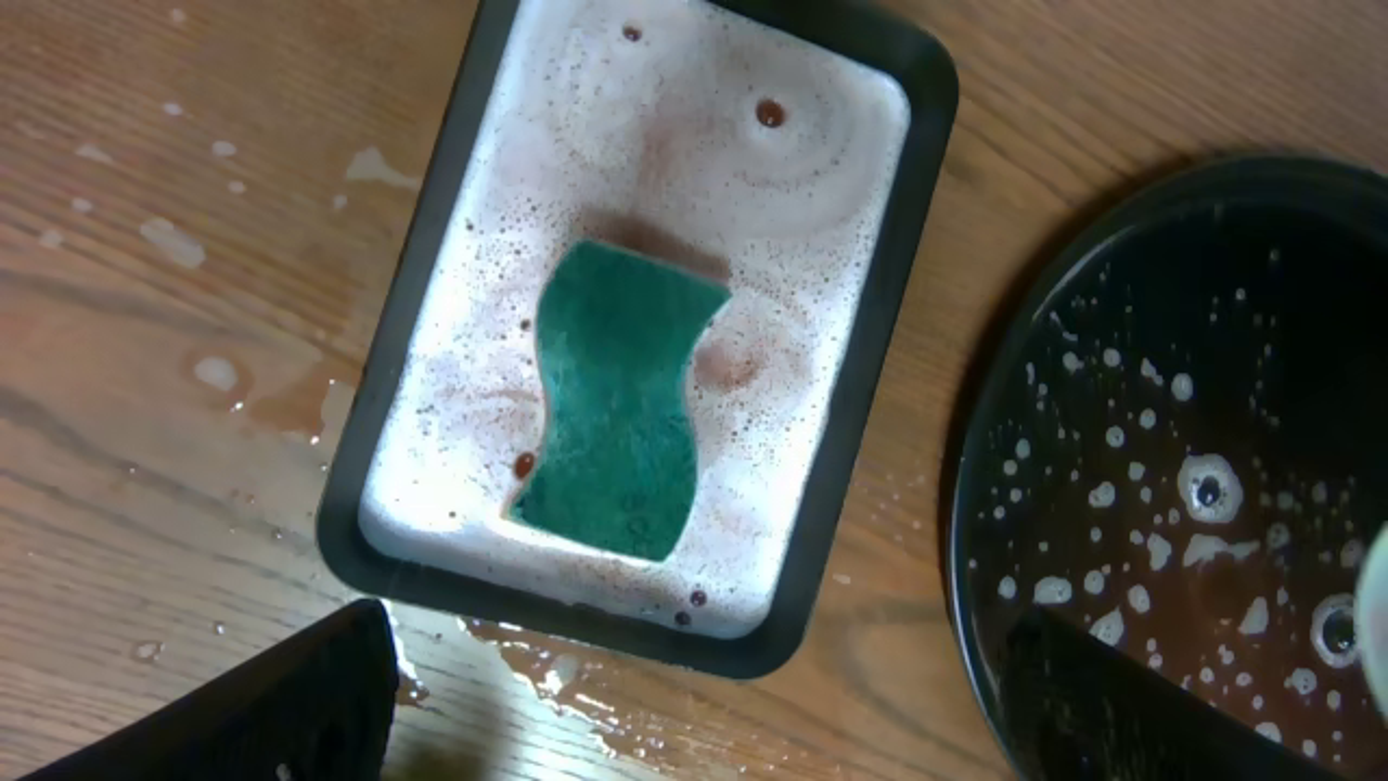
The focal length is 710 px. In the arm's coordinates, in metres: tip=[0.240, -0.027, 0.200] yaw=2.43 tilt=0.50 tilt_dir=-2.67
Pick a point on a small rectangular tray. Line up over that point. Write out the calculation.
Small rectangular tray: pixel (421, 545)
Going straight down, the gripper lands at: (602, 476)
Error right in the image ≈ -0.070 m
Error up in the image ≈ -0.027 m
Image right, in the arm's axes = (cos(yaw), sin(yaw)) = (cos(2.43), sin(2.43)) = (-0.757, 0.653)
Image up, in the arm's axes = (-sin(yaw), cos(yaw)) = (-0.653, -0.757)
Move = error right × image right + error up × image up = -0.070 × (-0.757, 0.653) + (-0.027) × (-0.653, -0.757) = (0.071, -0.025) m
Goal = tip + move = (0.240, -0.027) + (0.071, -0.025) = (0.311, -0.052) m
Length of the move = √(0.071² + (-0.025)²) = 0.075 m
Lined up before the move (within 0.02 m)? 0.075 ≥ 0.02, so no
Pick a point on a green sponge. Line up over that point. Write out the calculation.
Green sponge: pixel (630, 311)
Going straight down, the gripper lands at: (602, 476)
Error right in the image ≈ 0.010 m
Error up in the image ≈ 0.064 m
Image right, in the arm's axes = (cos(yaw), sin(yaw)) = (cos(2.43), sin(2.43)) = (-0.757, 0.653)
Image up, in the arm's axes = (-sin(yaw), cos(yaw)) = (-0.653, -0.757)
Move = error right × image right + error up × image up = 0.010 × (-0.757, 0.653) + 0.064 × (-0.653, -0.757) = (-0.049, -0.042) m
Goal = tip + move = (0.240, -0.027) + (-0.049, -0.042) = (0.191, -0.069) m
Length of the move = √((-0.049)² + (-0.042)²) = 0.065 m
Lined up before the move (within 0.02 m)? 0.065 ≥ 0.02, so no
